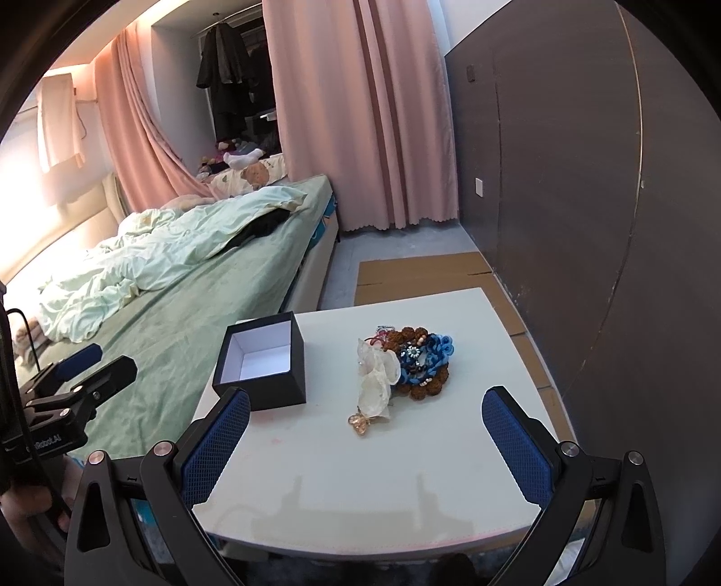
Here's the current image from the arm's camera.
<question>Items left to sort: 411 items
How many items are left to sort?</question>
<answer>There are 411 items left to sort.</answer>
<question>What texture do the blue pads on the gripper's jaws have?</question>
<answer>A fine dotted or mesh-like texture</answer>
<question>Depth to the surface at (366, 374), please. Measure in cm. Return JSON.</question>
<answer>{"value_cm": 30.6}</answer>
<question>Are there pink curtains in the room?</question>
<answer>Yes, pink curtains hang at the far end of the room.</answer>
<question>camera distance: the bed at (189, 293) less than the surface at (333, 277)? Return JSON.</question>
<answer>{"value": true}</answer>
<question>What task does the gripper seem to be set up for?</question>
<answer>It seems to be set up to put the hair accessories or jewelry on the table into the open box.</answer>
